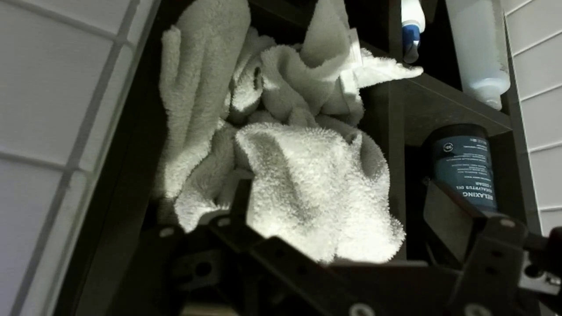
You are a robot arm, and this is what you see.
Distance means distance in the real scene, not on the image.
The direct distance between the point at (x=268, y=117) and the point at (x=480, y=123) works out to 0.281 m.
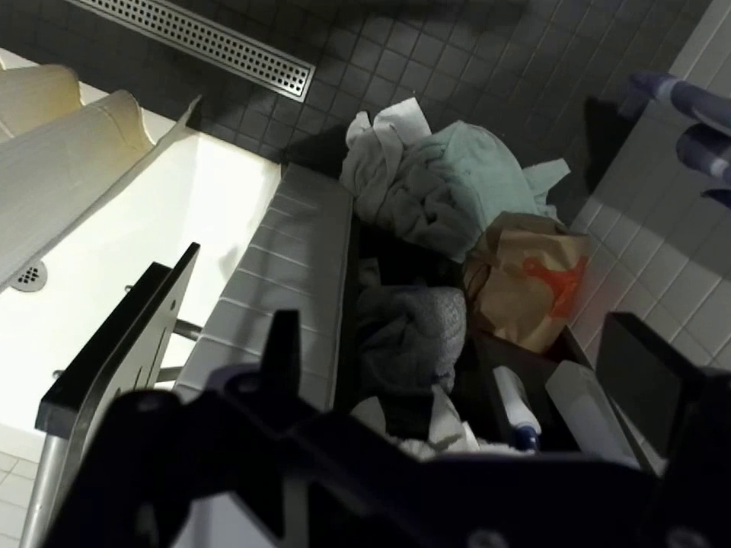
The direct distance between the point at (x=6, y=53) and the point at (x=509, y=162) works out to 0.964 m.
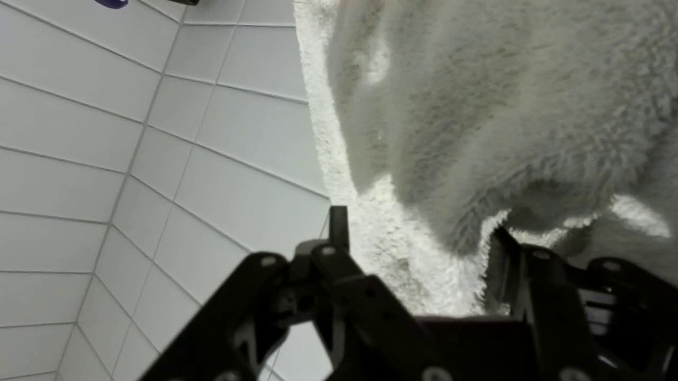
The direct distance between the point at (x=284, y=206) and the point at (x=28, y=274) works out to 0.369 m.
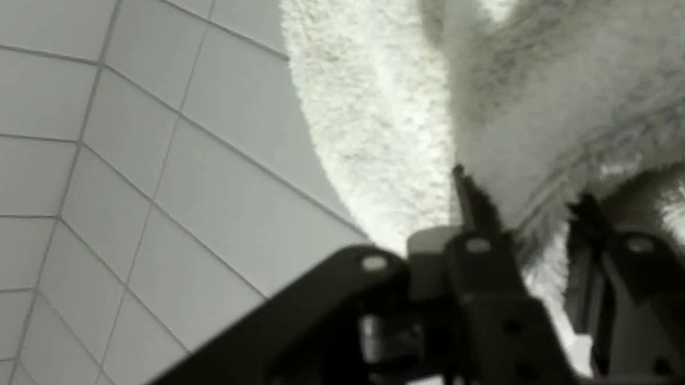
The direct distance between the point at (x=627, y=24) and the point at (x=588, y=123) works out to 0.020 m.
